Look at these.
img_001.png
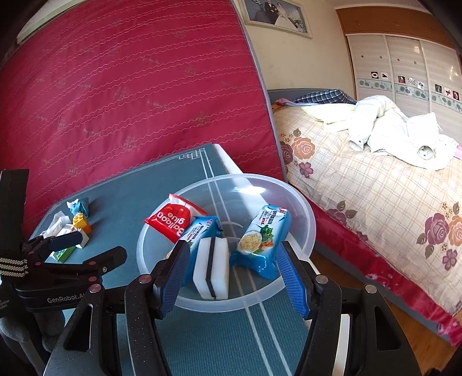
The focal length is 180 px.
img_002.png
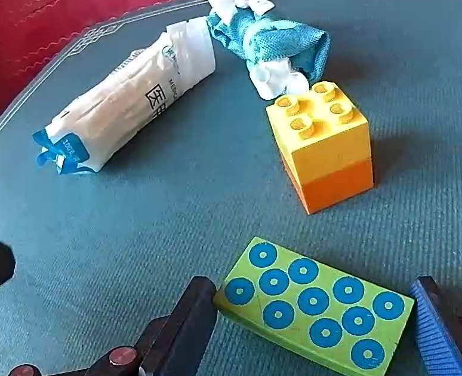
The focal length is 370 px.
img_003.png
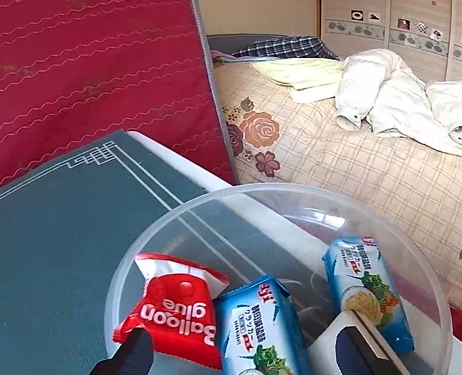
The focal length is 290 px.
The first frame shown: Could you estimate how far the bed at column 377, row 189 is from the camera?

I'd estimate 56.0 cm.

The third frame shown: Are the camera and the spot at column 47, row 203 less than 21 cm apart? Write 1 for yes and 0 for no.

0

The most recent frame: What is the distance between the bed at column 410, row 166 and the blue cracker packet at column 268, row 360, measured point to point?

~79.3 cm

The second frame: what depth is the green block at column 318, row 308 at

About 10.6 cm from the camera.

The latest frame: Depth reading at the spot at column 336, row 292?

The spot at column 336, row 292 sits about 17.4 cm away.

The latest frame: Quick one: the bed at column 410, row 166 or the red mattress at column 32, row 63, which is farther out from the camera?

The bed is deeper.

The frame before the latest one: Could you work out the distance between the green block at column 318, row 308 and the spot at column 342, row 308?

Estimated: 0.7 cm.

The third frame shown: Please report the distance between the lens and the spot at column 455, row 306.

Roughly 60.5 cm from the viewpoint.

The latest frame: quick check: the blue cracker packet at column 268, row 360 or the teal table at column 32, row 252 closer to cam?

It looks like the blue cracker packet is nearer.

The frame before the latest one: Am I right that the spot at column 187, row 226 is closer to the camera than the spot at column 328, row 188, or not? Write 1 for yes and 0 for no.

0

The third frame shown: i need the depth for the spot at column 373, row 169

About 77.1 cm.

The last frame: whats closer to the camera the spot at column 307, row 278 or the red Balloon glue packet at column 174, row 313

The red Balloon glue packet at column 174, row 313, it seems.

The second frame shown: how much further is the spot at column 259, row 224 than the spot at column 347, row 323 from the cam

Looks like 5.8 cm.

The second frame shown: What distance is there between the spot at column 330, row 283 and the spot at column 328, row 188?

Roughly 4.6 cm in a straight line.

